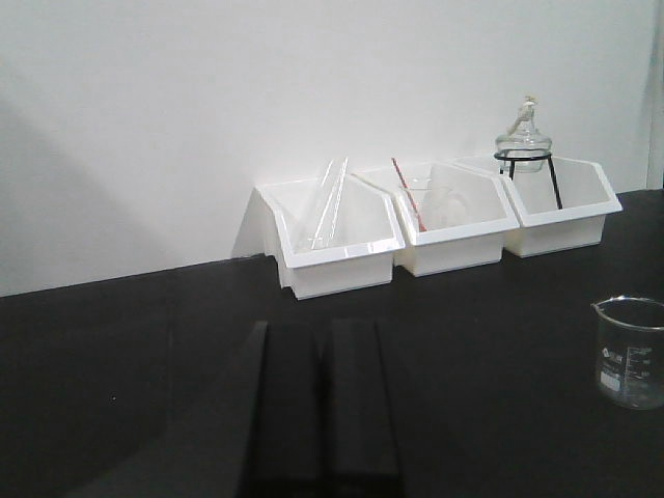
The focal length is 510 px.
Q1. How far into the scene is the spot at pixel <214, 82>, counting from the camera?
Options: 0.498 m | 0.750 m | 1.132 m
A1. 0.750 m

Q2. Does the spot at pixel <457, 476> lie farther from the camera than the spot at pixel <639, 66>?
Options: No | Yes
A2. No

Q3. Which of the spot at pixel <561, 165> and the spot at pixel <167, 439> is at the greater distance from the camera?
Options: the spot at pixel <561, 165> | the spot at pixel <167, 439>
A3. the spot at pixel <561, 165>

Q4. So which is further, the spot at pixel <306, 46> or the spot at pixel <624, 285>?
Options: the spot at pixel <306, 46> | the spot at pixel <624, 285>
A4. the spot at pixel <306, 46>

